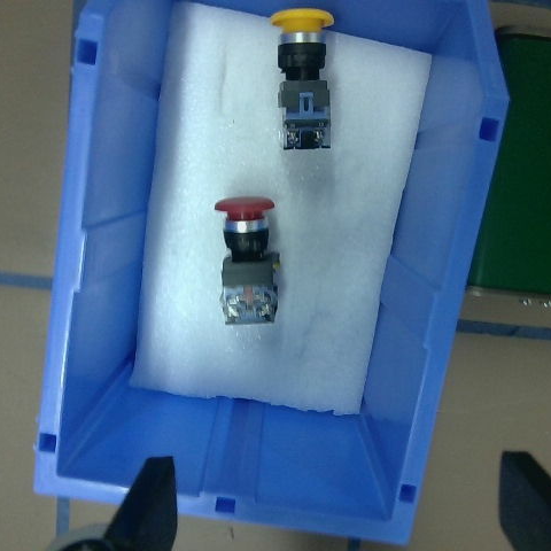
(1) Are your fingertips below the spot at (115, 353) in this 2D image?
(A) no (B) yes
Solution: B
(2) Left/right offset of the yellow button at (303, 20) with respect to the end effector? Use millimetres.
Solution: left 7 millimeters
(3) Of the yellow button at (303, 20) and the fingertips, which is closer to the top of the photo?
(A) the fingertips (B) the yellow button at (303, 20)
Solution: B
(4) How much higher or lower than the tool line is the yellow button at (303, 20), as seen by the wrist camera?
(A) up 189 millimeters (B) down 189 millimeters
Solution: A
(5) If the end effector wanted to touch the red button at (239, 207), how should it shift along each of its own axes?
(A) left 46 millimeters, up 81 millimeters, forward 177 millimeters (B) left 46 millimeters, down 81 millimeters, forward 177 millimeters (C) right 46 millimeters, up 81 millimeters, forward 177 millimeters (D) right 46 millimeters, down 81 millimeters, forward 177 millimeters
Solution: A
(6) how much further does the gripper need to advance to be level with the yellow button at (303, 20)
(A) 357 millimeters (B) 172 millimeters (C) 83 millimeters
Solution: B
